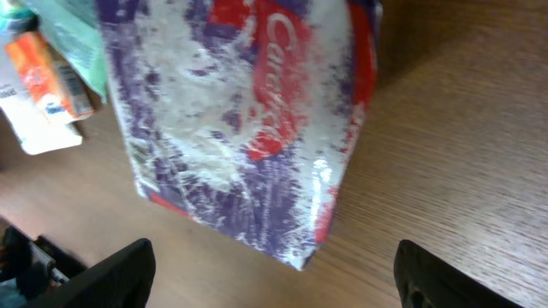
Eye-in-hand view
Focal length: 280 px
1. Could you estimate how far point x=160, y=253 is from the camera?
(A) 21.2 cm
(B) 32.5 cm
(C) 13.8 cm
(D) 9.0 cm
B
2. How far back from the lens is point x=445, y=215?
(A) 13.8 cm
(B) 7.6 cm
A
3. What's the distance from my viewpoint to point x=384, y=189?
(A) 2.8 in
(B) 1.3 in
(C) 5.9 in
C
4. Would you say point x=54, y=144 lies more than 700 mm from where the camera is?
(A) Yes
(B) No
B
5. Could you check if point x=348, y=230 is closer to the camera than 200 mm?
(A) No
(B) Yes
B
